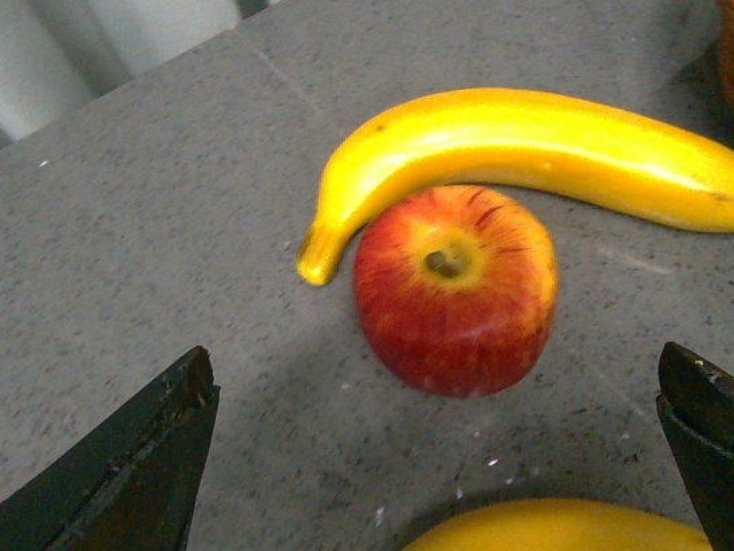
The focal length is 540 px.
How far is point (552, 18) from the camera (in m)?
0.316
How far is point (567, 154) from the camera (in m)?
0.218
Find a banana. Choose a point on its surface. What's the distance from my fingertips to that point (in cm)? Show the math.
Where the fingertips would meet: at (422, 352), depth ≈ 10.2 cm
Banana: at (610, 157), depth ≈ 21.4 cm
Forward = object depth - fingertip depth = 21.4 - 10.2 = 11.2 cm
Right of the fingertips ≈ 8.5 cm
Down from the fingertips ≈ -5.5 cm
Total distance = sqrt(forward^2 + right^2 + down^2) = sqrt(11.2^2 + 8.5^2 + (-5.5)^2) = 15.1 cm
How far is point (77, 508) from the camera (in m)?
0.060
